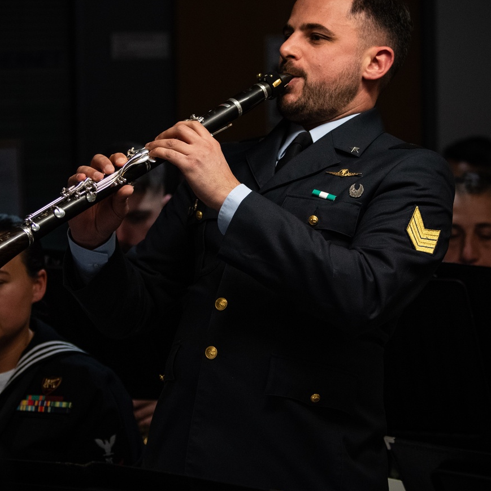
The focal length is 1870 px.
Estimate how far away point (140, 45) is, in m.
9.55
